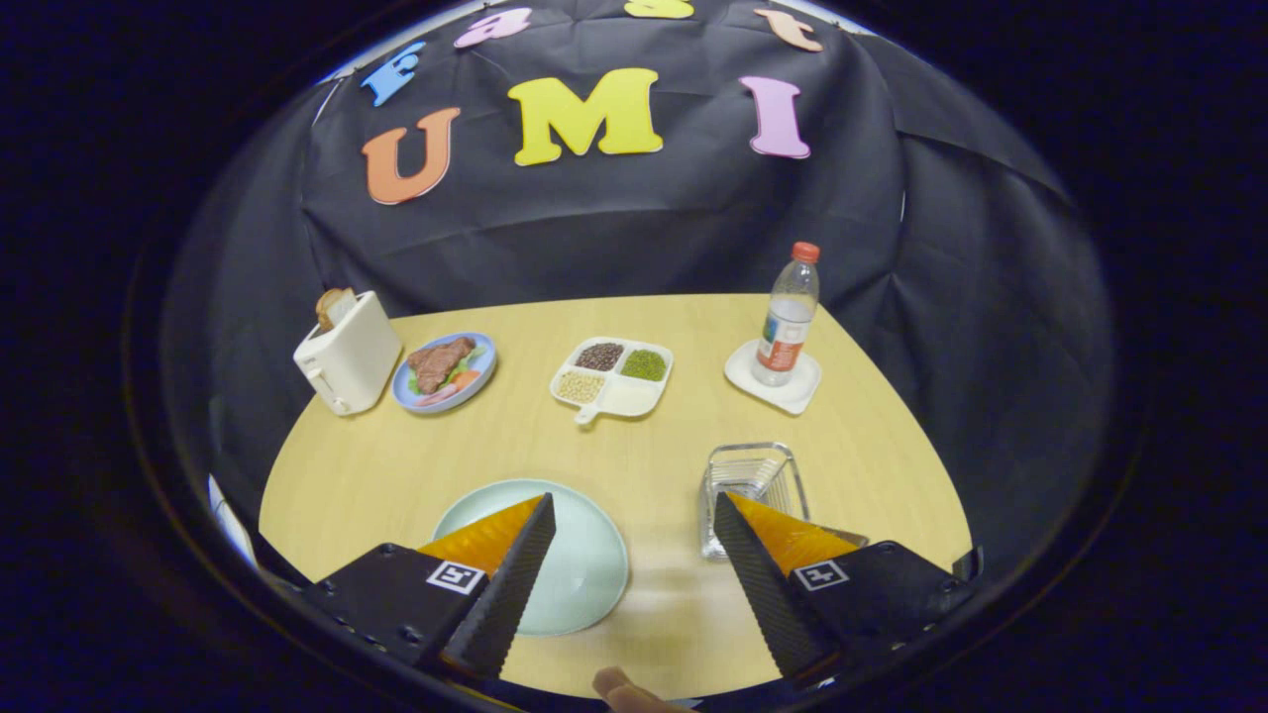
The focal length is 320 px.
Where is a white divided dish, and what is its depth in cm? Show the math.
Position in the image: (624, 396)
Opposite edges: (550, 386), (671, 370)
Size in the image = sqrt((671 - 550)**2 + (386 - 370)**2) = 122 px
Real size ~ 17.5 cm
Distance = focal length * real size / size in the image = 320 * 17.5 / 122 = 45.9 cm
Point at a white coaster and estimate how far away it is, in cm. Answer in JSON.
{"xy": [784, 391], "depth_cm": 42.6}
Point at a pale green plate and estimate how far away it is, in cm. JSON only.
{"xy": [584, 564], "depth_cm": 23.3}
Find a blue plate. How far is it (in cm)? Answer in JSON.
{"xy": [479, 381], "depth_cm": 43.0}
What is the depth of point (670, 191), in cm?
64.6
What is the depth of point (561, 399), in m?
0.411
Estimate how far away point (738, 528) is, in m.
0.109
